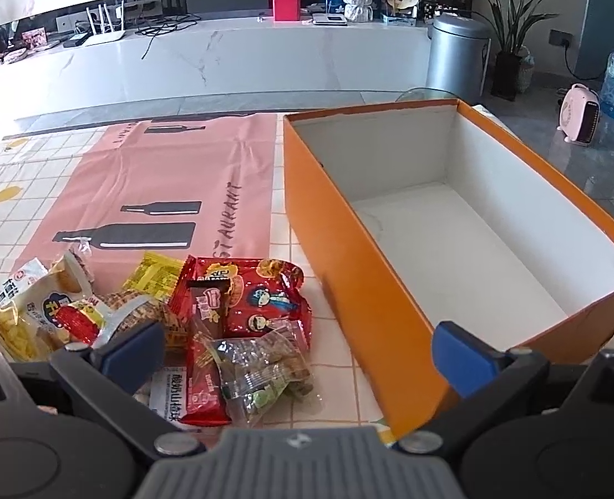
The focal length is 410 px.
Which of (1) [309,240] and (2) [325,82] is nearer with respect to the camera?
(1) [309,240]

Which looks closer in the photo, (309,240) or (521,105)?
(309,240)

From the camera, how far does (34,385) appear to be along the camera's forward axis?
7.2cm

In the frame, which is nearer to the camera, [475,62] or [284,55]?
[475,62]

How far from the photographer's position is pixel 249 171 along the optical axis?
1.724 ft

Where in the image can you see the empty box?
(334,205)

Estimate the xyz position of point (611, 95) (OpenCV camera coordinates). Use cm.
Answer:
(173.4, -83.8, 176.5)

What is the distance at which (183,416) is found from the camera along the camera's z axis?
0.873 ft

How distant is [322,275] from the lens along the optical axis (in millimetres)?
367

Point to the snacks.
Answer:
(150, 318)

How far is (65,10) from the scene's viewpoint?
5.243 feet

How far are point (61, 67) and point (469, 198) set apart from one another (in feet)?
6.212

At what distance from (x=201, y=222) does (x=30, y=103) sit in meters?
1.865

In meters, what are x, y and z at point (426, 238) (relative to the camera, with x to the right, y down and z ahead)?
(0.127, -0.011, 0.433)

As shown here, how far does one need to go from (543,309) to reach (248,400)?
0.944 ft

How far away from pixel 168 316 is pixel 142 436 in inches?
9.54

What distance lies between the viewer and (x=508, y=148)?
38.2 cm

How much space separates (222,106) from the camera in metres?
1.670

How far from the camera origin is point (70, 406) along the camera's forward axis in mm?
73
